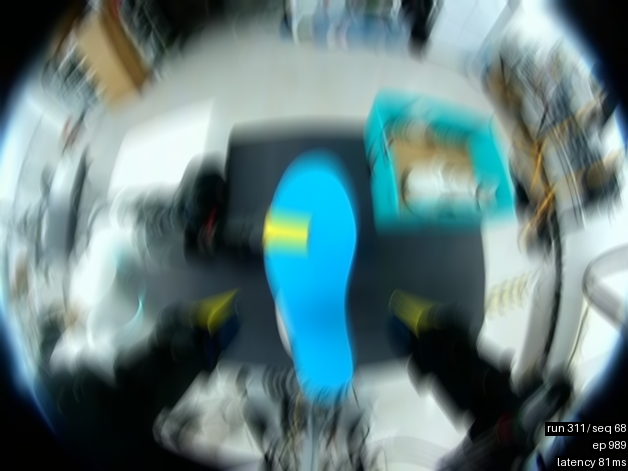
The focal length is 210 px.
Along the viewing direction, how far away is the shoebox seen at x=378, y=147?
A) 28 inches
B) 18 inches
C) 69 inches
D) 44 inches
B)
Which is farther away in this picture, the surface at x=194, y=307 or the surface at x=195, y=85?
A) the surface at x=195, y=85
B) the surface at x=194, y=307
A)
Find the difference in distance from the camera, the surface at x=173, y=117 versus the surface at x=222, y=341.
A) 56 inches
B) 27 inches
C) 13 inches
A)
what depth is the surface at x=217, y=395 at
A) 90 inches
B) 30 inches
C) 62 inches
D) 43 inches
D)
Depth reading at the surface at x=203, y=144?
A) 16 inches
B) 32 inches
A)
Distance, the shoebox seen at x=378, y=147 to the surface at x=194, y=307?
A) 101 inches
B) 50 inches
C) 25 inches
C)
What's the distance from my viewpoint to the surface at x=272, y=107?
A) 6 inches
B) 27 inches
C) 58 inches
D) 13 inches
C)
